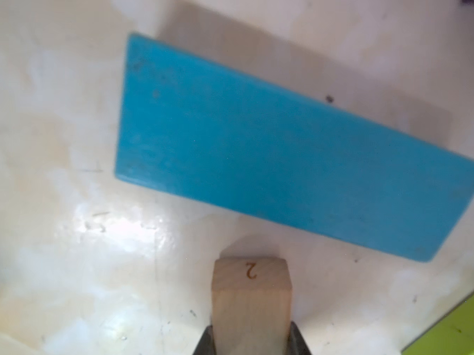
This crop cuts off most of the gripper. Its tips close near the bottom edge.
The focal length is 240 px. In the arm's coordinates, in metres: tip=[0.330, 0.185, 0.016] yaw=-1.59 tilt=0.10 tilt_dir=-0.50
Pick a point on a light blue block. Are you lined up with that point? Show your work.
Light blue block: at (227, 141)
Where the gripper would land: (250, 339)
Error right in the image: about -0.006 m
Error up in the image: about 0.075 m
Image right, in the arm's axes = (cos(yaw), sin(yaw)) = (cos(-1.59), sin(-1.59)) = (-0.019, -1.000)
Image up, in the arm's axes = (-sin(yaw), cos(yaw)) = (1.000, -0.019)
Move = error right * image right + error up * image up = -0.006 * (-0.019, -1.000) + 0.075 * (1.000, -0.019) = (0.075, 0.005) m
New position = tip + move = (0.330, 0.185) + (0.075, 0.005) = (0.405, 0.190) m
Length of the move = sqrt(0.075^2 + 0.005^2) = 0.075 m
Lined up (within 0.02 m)? 0.075 >= 0.02, so no
